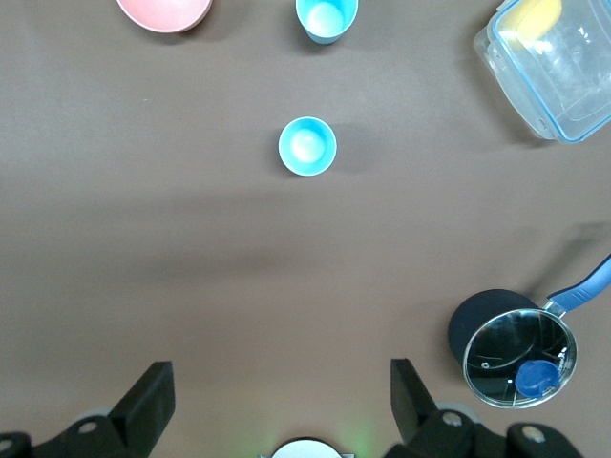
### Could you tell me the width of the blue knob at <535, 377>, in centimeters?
5.8 cm.

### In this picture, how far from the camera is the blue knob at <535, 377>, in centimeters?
54.1 cm.

